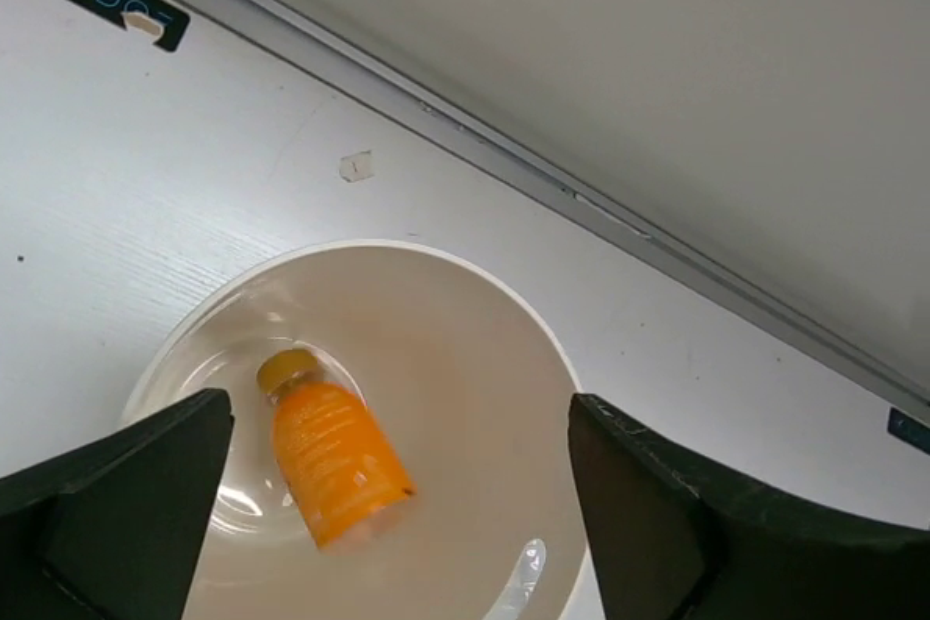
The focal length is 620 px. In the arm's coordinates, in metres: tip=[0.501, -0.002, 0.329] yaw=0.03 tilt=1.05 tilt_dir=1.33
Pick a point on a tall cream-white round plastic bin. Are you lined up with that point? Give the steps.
Tall cream-white round plastic bin: pixel (479, 409)
Where the gripper would land if lowered straight down: (222, 402)
Offset right in the image ~ 0.102 m
Offset up in the image ~ -0.003 m
Image right, in the arm's axes = (cos(yaw), sin(yaw)) = (cos(0.03), sin(0.03)) = (1.000, 0.030)
Image up, in the arm's axes = (-sin(yaw), cos(yaw)) = (-0.030, 1.000)
Move = offset right * image right + offset up * image up = 0.102 * (1.000, 0.030) + (-0.003) * (-0.030, 1.000) = (0.102, 0.000) m
Target = tip + move = (0.501, -0.002) + (0.102, 0.000) = (0.603, -0.002) m
Length of the move = sqrt(0.102**2 + 0.000**2) = 0.102 m
Lined up (within 0.02 m)? 0.102 >= 0.02, so no
